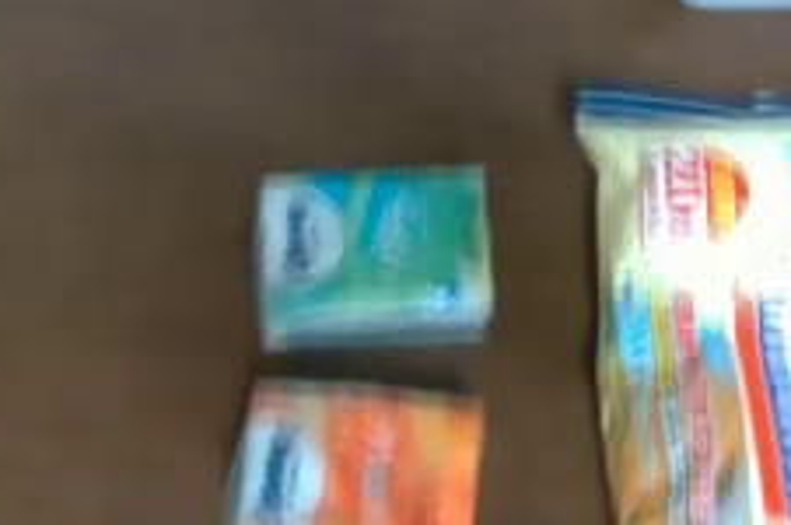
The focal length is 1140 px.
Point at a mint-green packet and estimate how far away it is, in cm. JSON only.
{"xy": [369, 236], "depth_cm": 36.4}
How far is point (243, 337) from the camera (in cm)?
38.3
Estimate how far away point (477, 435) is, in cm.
34.1
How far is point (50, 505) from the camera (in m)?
0.363
